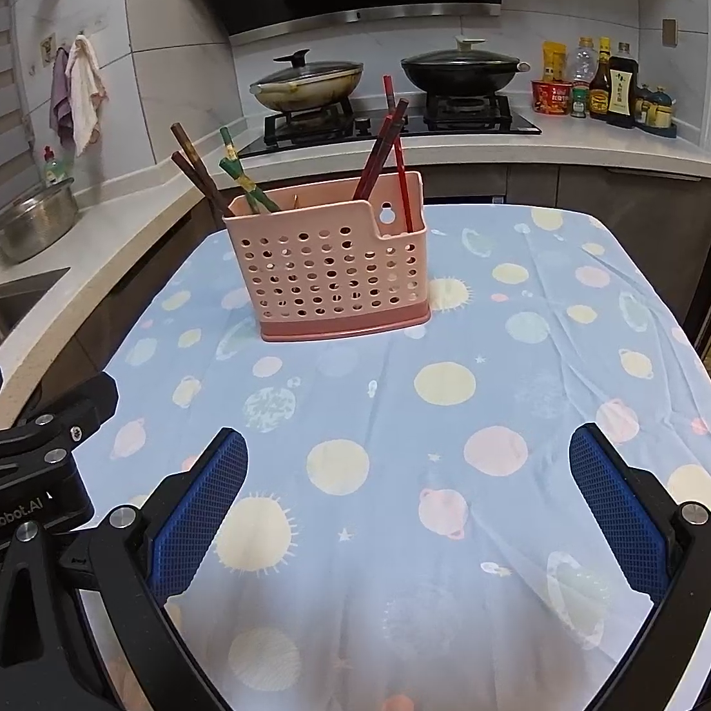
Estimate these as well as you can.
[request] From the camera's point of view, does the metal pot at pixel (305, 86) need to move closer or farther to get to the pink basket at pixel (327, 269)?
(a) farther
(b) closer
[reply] (b)
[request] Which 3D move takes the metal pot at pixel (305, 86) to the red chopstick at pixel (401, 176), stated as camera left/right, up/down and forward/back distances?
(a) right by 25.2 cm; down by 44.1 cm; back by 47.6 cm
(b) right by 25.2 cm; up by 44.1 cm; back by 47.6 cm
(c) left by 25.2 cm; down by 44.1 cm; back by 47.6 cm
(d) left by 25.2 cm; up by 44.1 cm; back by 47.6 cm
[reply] (a)
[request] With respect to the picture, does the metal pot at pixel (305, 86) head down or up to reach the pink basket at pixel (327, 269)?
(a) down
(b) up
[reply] (a)
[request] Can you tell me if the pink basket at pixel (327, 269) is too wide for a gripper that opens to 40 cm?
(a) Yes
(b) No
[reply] (b)
